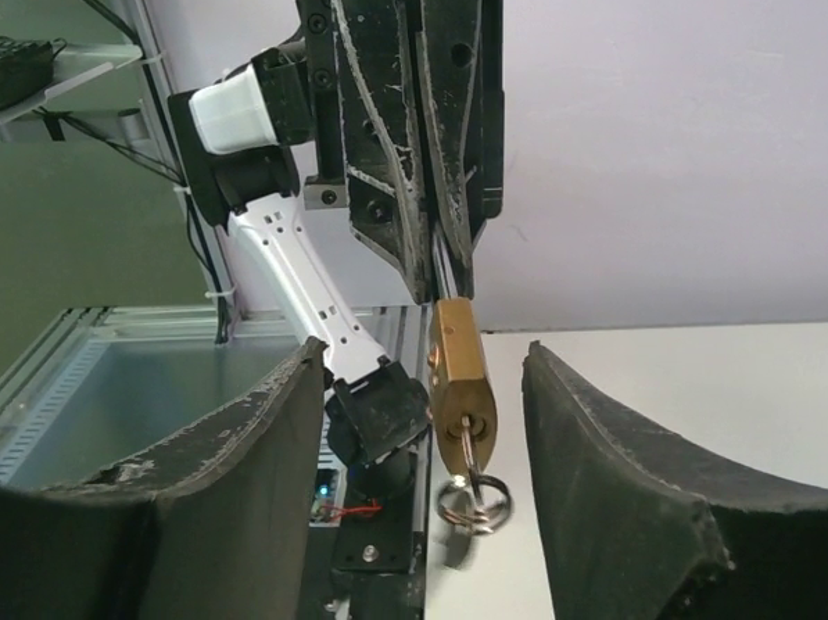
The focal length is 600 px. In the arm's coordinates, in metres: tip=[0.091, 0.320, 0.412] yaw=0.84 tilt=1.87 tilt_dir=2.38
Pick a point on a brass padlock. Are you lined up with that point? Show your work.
Brass padlock: pixel (459, 377)
Where the gripper would land, going straight down: below the picture
Error right in the picture: about 0.008 m
Error up in the picture: about -0.027 m, after correcting for the viewing angle (in raw pixels, the point is above the landing spot)
Picture right, in the arm's axes = (cos(yaw), sin(yaw)) = (cos(0.84), sin(0.84)) = (0.667, 0.745)
Picture up, in the arm's axes = (-sin(yaw), cos(yaw)) = (-0.745, 0.667)
Move = error right * picture right + error up * picture up = 0.008 * (0.667, 0.745) + (-0.027) * (-0.745, 0.667) = (0.025, -0.012) m
Goal = tip + move = (0.091, 0.320) + (0.025, -0.012) = (0.116, 0.308) m
Distance to move = sqrt(0.025^2 + (-0.012)^2) = 0.028 m
Lined up (within 0.02 m)? 0.028 >= 0.02, so no
